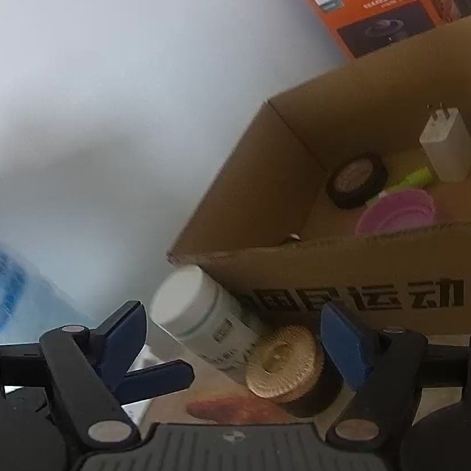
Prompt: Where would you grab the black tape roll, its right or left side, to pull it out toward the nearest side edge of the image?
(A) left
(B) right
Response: (B)

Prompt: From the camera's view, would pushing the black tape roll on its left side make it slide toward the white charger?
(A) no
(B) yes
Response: (B)

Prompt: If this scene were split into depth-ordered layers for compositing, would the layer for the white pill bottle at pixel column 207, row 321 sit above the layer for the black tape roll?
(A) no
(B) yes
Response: (B)

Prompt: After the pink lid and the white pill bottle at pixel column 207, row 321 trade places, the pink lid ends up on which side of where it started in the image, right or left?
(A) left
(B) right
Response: (A)

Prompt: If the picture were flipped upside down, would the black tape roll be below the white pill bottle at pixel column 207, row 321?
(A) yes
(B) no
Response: (A)

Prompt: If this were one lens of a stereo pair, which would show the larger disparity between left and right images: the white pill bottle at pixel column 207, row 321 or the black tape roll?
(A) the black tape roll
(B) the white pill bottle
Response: (B)

